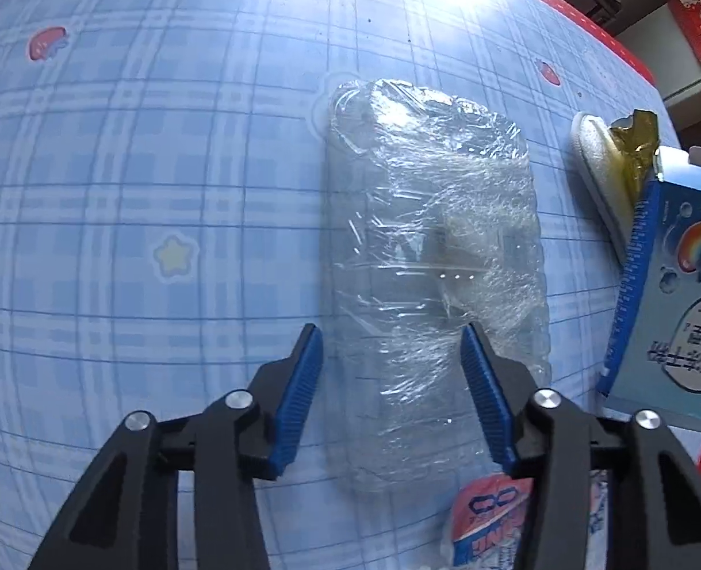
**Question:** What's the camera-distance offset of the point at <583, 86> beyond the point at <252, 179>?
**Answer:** 4.1 in.

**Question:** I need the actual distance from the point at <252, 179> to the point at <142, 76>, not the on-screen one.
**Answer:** 2.9 in.

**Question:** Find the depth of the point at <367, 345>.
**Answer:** 4.9 in.

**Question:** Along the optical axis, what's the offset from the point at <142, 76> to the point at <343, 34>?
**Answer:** 1.4 in.

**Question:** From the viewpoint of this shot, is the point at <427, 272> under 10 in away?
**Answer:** Yep.

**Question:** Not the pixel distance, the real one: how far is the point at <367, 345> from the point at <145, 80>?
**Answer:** 5.6 in.

